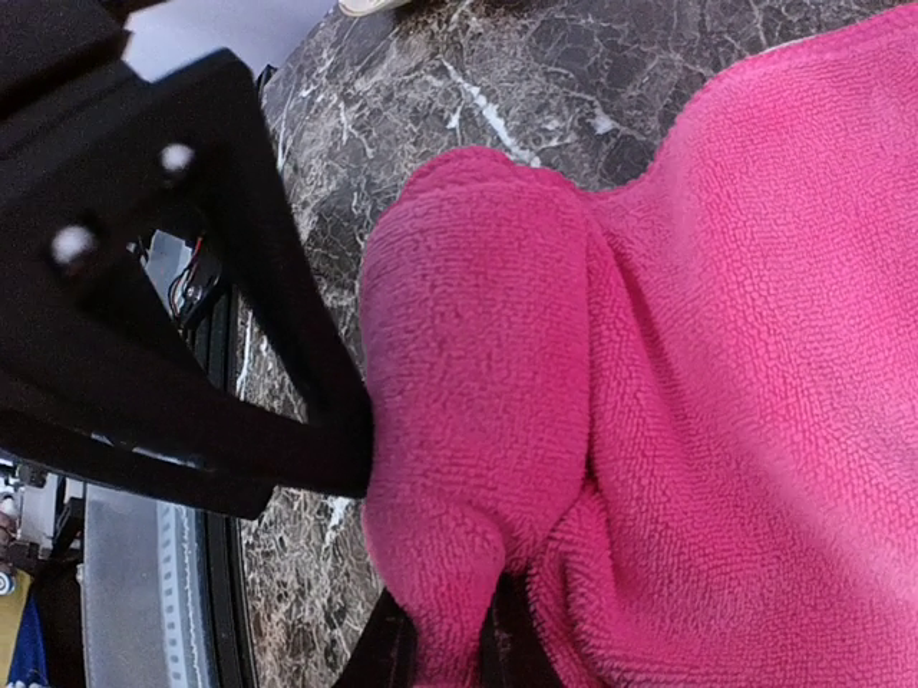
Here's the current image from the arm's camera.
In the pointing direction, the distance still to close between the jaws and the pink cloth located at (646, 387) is 12 mm.
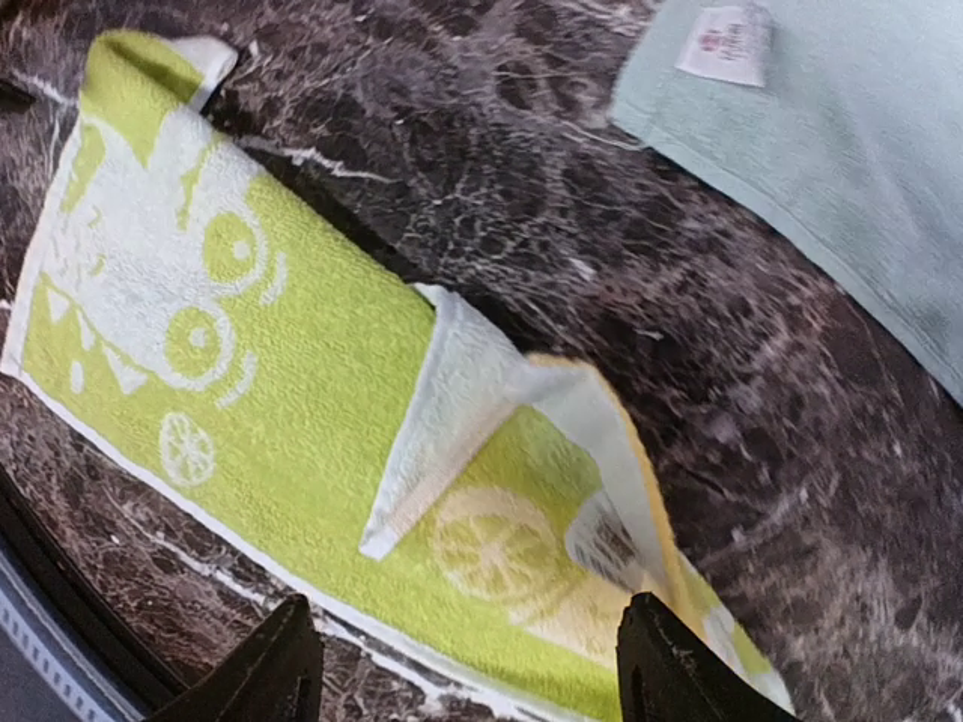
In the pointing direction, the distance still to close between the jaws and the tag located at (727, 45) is 104 mm.
